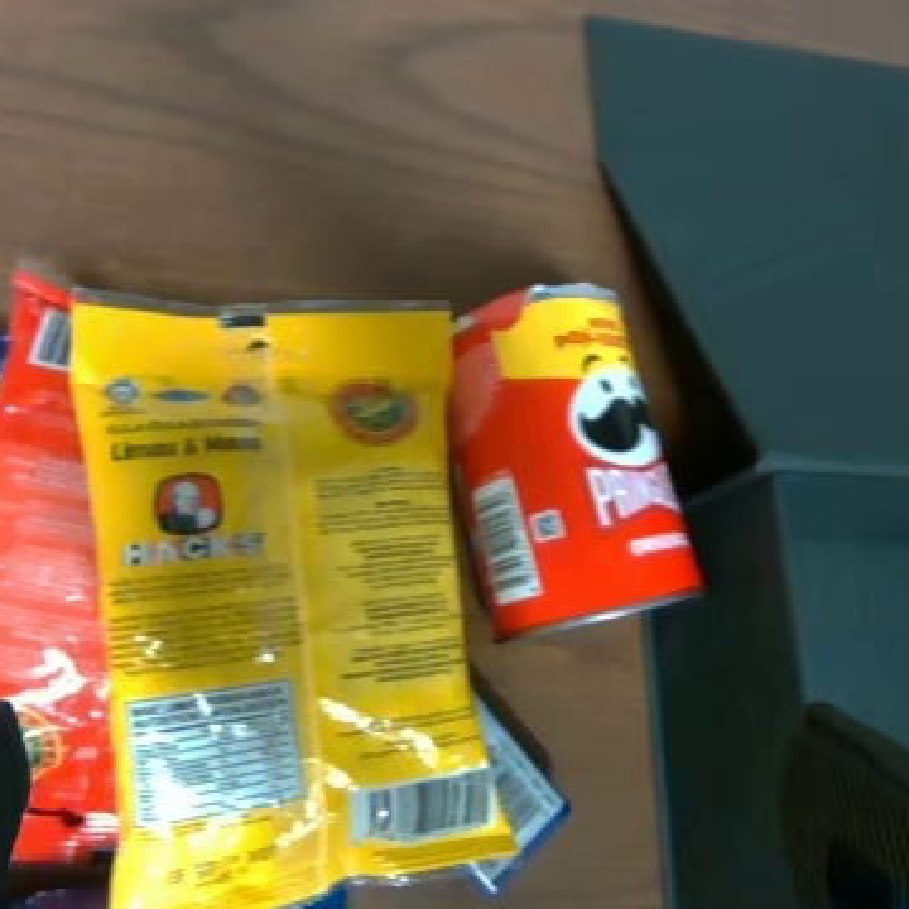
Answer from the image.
Query: If the gripper were to line up with the yellow packet seen at (301, 781), would it shift left or right?
(A) left (B) right
Result: A
Query: What's the forward offset of the yellow packet seen at (301, 781) from the fingertips along the tool axis?
(A) 5.5 centimeters (B) 8.3 centimeters
Result: B
Query: in gripper frame, up/down to the yellow packet seen at (301, 781)?
(A) 9.7 centimeters down (B) 9.7 centimeters up
Result: A
